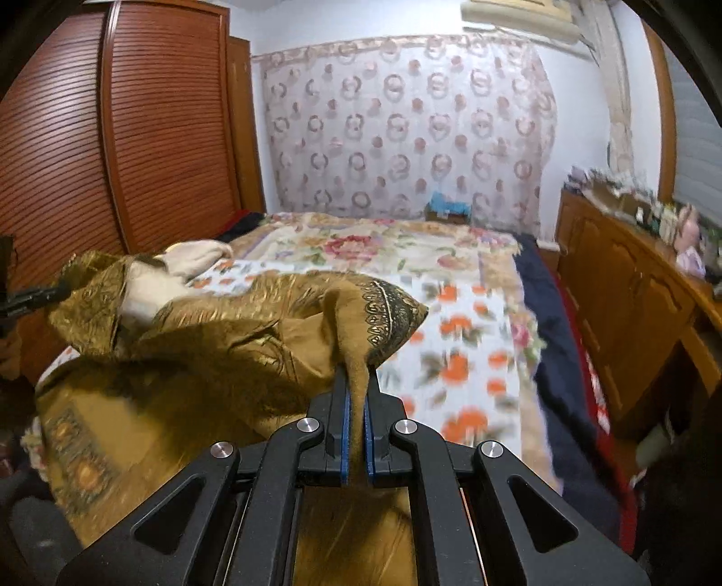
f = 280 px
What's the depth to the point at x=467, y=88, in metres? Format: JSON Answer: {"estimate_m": 1.419}
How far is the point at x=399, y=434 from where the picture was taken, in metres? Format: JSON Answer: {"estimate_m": 0.071}
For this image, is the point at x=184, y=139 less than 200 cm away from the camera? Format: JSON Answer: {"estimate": true}
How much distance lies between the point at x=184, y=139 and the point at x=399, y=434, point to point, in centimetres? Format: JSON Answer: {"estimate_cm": 138.5}
